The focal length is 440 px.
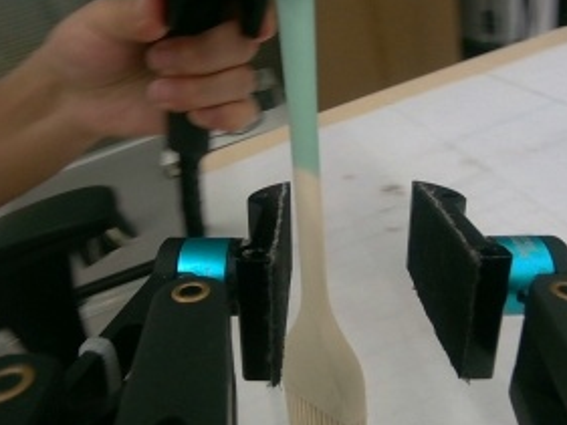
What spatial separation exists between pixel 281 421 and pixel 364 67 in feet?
5.83

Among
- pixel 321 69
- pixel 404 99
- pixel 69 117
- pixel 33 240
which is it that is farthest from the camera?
pixel 321 69

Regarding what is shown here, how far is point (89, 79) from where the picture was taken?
0.798 feet

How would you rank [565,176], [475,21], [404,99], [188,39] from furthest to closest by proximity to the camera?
[475,21], [404,99], [565,176], [188,39]

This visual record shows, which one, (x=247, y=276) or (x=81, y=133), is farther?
(x=81, y=133)

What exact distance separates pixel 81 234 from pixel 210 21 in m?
0.28

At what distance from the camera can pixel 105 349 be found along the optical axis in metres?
0.07

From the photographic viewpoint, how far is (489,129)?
0.41 meters

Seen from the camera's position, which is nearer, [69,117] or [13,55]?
[69,117]

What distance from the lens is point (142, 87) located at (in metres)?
0.25

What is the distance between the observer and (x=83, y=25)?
0.22 m

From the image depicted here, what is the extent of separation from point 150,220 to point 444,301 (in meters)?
1.78

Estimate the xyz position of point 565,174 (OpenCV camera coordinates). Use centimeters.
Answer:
(22.1, -3.0, 32.9)

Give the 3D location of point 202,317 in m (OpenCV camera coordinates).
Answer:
(-0.011, 0.015, 0.063)

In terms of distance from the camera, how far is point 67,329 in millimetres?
472

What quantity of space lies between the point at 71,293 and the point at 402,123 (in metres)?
0.39

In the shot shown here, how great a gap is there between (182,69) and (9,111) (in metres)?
0.13

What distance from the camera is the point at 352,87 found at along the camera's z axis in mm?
1857

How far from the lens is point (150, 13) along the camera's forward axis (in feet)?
0.64

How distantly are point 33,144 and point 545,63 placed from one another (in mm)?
538

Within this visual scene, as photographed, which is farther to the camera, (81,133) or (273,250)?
(81,133)

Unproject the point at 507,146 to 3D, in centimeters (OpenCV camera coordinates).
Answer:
(20.3, -6.0, 38.4)

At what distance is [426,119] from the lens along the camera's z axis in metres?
0.47
